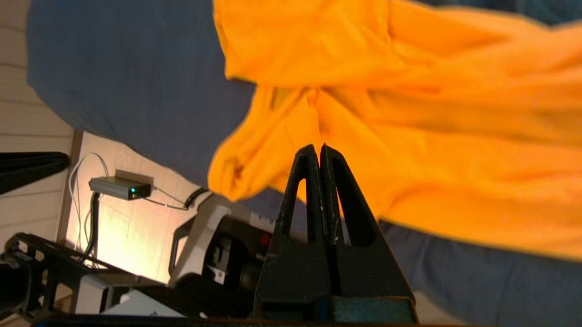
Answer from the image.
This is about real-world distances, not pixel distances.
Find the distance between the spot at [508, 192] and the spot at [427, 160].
6.7 centimetres
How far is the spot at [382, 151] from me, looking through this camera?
27.4 centimetres
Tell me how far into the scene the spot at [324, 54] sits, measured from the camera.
27.7 centimetres
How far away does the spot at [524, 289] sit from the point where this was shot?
24.4 centimetres
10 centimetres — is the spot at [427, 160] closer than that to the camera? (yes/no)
No
